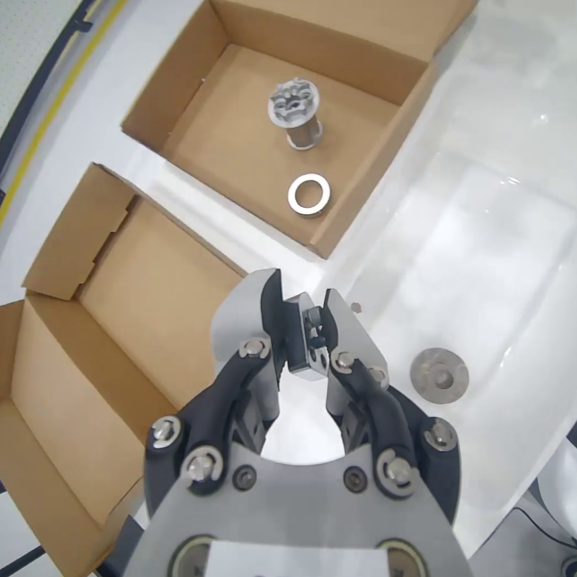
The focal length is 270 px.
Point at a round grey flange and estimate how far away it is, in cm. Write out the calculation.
Location: (438, 372)
Edge pixels: (412, 362), (466, 389)
Apparent span = sqrt((466 - 412)^2 + (389 - 362)^2) = 60 px
True span: about 5.8 cm
Depth = focal length * true span / apparent span = 270 * 5.8 / 60 = 26.1 cm
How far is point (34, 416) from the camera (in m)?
0.369
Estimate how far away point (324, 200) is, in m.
0.293
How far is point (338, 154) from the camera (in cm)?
30.5
